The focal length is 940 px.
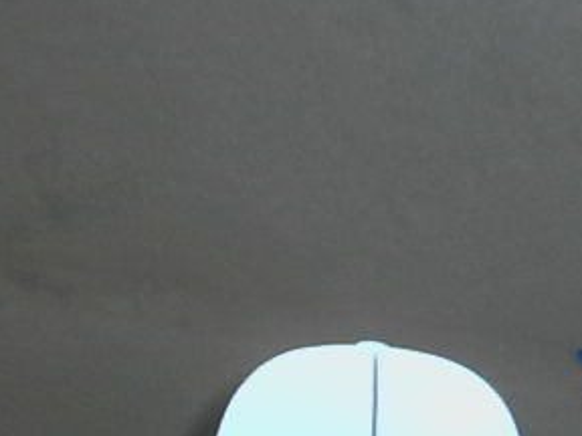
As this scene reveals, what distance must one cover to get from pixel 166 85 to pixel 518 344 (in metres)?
0.080

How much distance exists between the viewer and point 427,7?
168 mm

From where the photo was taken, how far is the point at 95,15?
0.550 feet

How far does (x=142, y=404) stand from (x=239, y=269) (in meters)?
0.031

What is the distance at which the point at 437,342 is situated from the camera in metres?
0.175

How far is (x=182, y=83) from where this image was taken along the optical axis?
169mm

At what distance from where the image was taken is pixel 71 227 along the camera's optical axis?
0.172 m

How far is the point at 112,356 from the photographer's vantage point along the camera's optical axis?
0.175 metres

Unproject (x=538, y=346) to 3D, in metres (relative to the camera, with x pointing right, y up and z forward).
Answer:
(0.046, -0.024, 0.175)

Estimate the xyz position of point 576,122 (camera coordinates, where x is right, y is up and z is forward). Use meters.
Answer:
(0.052, 0.017, 0.171)

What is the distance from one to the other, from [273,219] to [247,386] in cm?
3.1

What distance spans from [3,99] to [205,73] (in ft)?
0.122

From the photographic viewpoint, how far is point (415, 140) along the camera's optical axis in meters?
0.171

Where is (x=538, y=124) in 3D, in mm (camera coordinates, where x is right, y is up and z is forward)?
(45, 17, 171)

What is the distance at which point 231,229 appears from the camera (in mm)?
173

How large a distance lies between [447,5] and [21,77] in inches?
3.07

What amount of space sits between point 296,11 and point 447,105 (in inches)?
1.27

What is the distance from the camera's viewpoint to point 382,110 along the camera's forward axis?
6.70 inches
